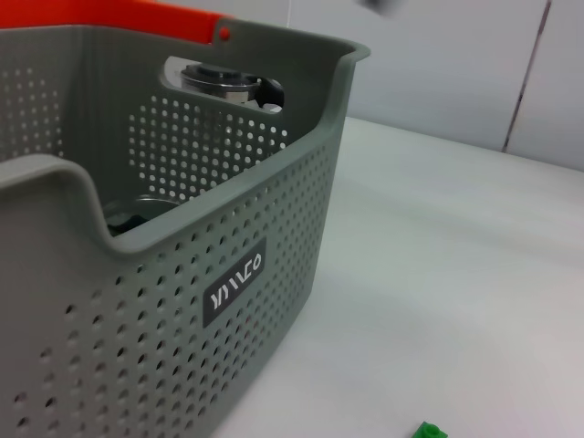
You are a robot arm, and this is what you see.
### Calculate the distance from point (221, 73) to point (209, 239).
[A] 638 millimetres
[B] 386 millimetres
[B]

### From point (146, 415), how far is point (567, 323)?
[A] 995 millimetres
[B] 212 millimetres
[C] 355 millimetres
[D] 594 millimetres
[C]

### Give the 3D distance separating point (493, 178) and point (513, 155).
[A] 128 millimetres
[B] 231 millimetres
[A]

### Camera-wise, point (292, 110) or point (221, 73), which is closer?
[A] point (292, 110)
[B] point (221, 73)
[A]

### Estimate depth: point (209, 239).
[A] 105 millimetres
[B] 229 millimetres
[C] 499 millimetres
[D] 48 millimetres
[B]

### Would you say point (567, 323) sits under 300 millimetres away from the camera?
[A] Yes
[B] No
[B]

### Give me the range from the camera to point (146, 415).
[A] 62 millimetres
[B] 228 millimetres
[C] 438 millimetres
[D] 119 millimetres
[B]

